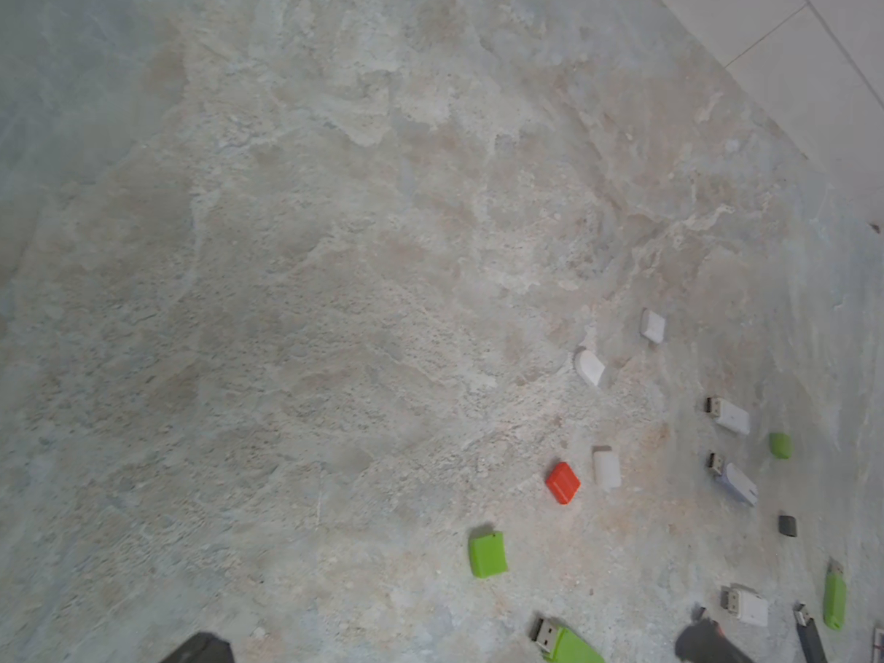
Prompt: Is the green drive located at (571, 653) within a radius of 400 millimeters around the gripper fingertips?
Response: Yes.

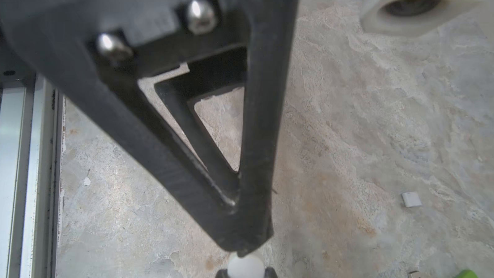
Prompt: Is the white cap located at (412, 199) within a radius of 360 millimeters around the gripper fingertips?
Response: Yes.

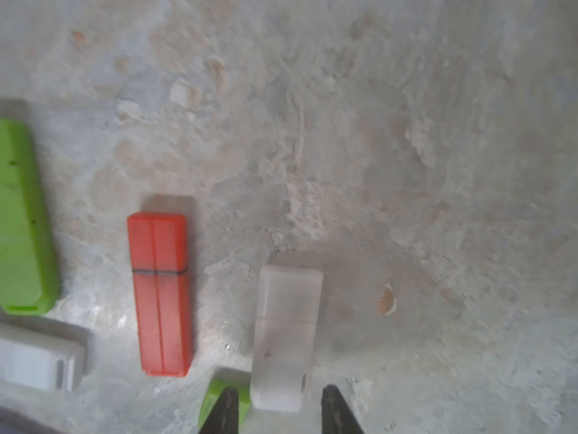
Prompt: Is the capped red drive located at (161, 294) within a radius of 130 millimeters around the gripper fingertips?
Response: Yes.

